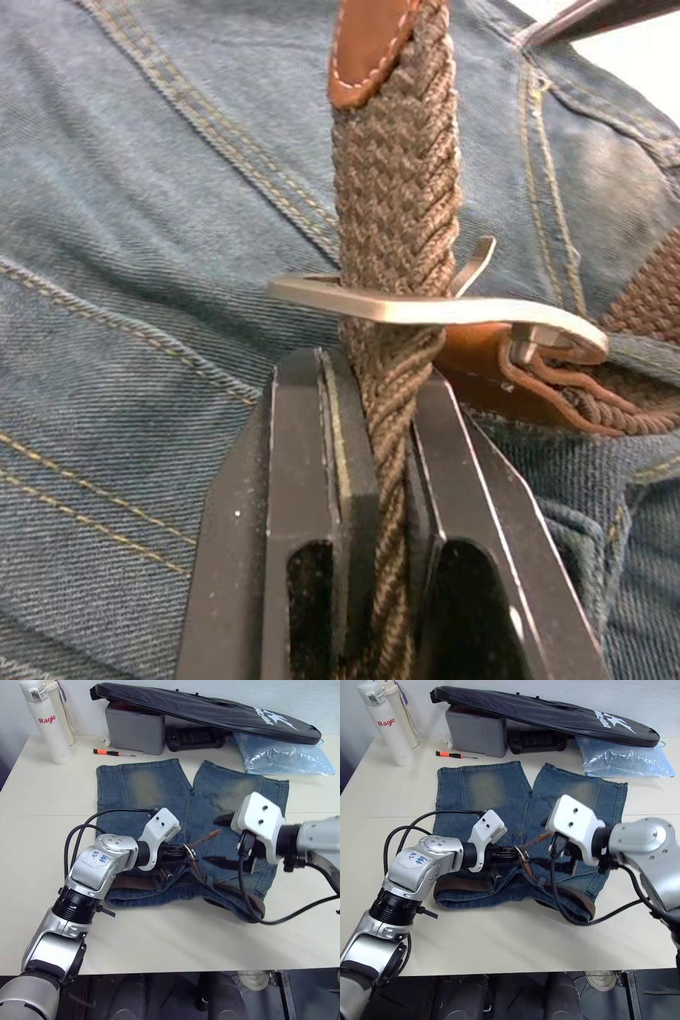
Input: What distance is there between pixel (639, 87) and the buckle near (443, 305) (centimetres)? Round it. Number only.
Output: 25
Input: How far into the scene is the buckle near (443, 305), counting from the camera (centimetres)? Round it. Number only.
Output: 7
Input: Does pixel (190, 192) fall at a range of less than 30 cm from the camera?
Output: Yes.
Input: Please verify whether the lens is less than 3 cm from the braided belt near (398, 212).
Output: No.
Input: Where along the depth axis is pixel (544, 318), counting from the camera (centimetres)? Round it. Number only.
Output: 8
